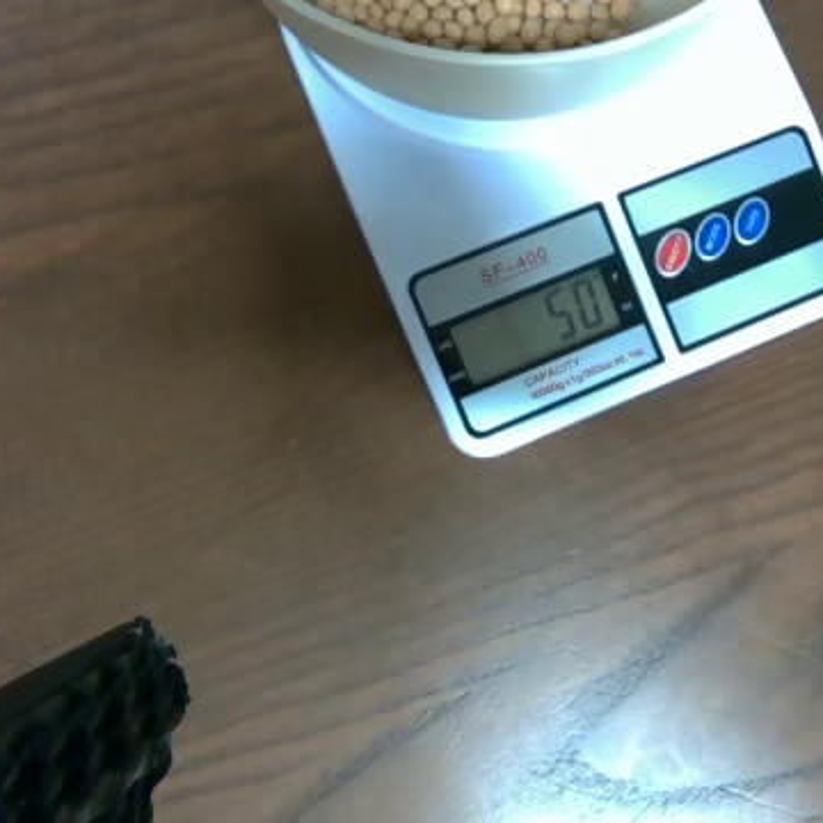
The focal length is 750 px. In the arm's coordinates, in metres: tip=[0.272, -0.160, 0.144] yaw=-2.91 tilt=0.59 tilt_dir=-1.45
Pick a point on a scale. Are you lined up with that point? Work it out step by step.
Scale: at (613, 238)
Spot straight below the gripper: (487, 575)
Gap right in the picture ≈ 0.038 m
Gap up in the picture ≈ 0.107 m
Picture right, in the arm's axes = (cos(yaw), sin(yaw)) = (cos(-2.91), sin(-2.91)) = (-0.973, -0.230)
Picture up, in the arm's axes = (-sin(yaw), cos(yaw)) = (0.230, -0.973)
Move = gap right * picture right + gap up * picture up = 0.038 * (-0.973, -0.230) + 0.107 * (0.230, -0.973) = (-0.012, -0.113) m
New position = tip + move = (0.272, -0.160) + (-0.012, -0.113) = (0.260, -0.273) m
Distance to move = sqrt((-0.012)^2 + (-0.113)^2) = 0.114 m
Lined up (within 0.02 m)? 0.114 >= 0.02, so no
